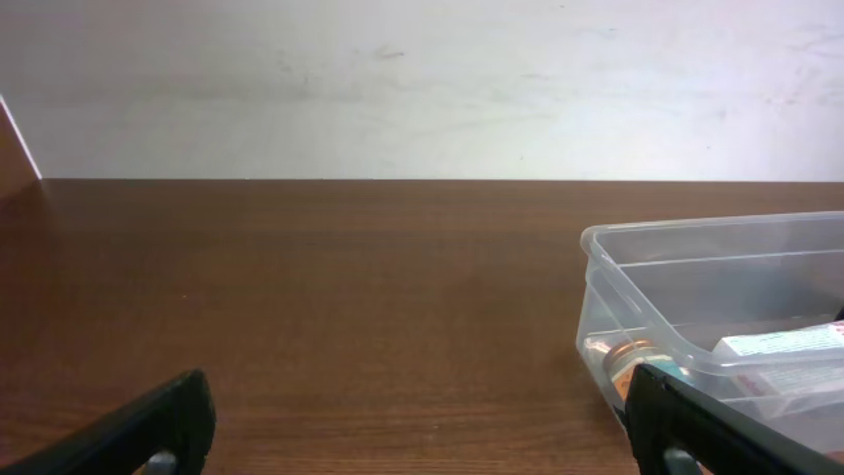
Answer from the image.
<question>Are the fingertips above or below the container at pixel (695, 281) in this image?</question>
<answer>below</answer>
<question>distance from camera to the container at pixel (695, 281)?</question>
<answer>0.333m</answer>
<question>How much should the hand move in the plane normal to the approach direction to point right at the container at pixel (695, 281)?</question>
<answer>right by 0.214m, down by 0.105m</answer>
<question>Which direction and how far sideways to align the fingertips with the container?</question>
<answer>right by 0.214m</answer>
